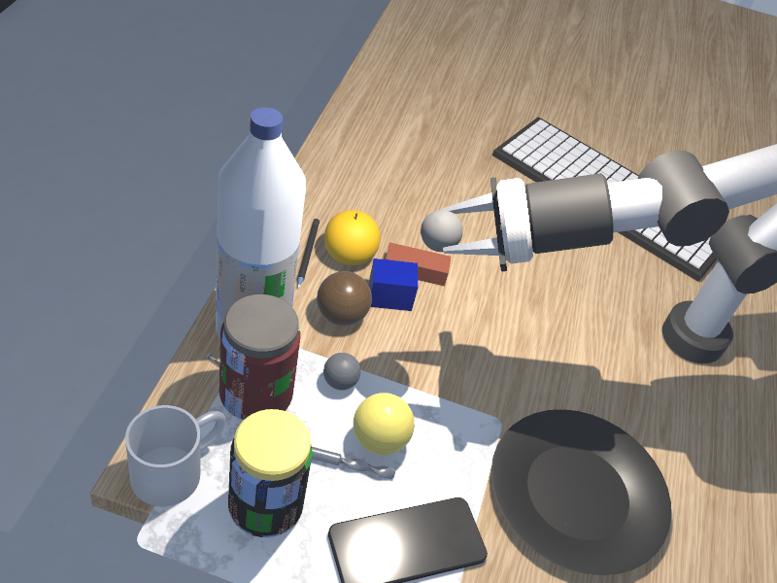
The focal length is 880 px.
Compute the depth of the plate at [581, 492] in camera coordinates. -> 964 mm
Guess how far the bottle at [258, 217] is from the lens. -> 860 mm
If I drew a straight line from the bottle at [258, 217] to the block at [393, 284], how long would it be? -> 258 mm
What depth would a depth sensor at the camera report for the spot at [718, 208]? -> 821 mm
The block at [393, 284] is less than 660 mm from camera, true? -> No
does the spot at [306, 395] exceed 400 mm in distance from the camera -> Yes
whether the spot at [495, 321] is farther from the viewer than the spot at [430, 218] -> Yes
